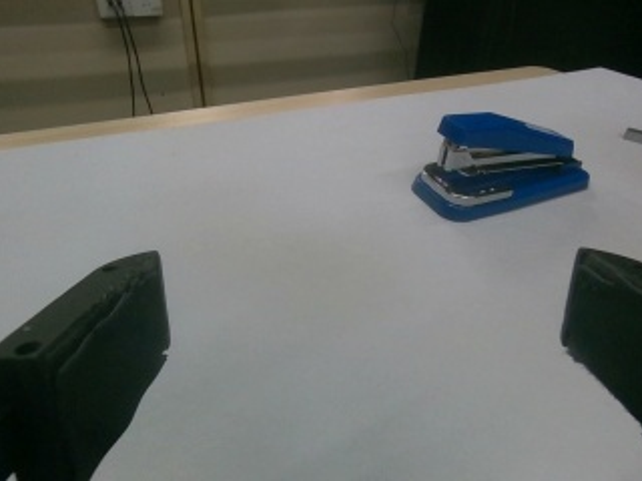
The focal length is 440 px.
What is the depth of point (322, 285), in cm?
23.7
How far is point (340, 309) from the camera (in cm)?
22.4
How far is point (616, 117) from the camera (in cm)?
45.7
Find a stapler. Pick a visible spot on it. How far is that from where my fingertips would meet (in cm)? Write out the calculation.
Where the fingertips would meet: pixel (358, 269), depth: about 11.4 cm
Stapler: pixel (506, 165), depth: about 30.4 cm
Ahead = object depth - fingertip depth = 30.4 - 11.4 = 19.0 cm
Right of the fingertips: about 12.0 cm
Down from the fingertips: about -6.0 cm
Total distance = sqrt(ahead^2 + right^2 + down^2) = sqrt(19.0^2 + 12.0^2 + (-6.0)^2) = 23.3 cm
